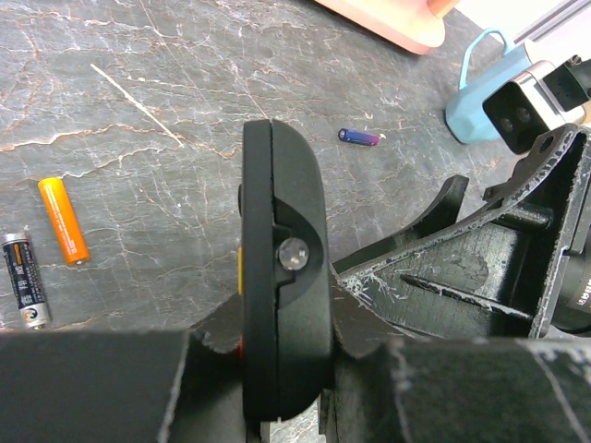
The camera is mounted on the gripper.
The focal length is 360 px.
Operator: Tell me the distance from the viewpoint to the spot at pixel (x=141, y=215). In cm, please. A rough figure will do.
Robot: Somewhere near 20 centimeters.
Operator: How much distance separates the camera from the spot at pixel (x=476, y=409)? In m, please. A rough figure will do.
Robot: Close to 0.03 meters.
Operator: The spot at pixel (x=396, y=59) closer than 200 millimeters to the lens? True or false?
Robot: false
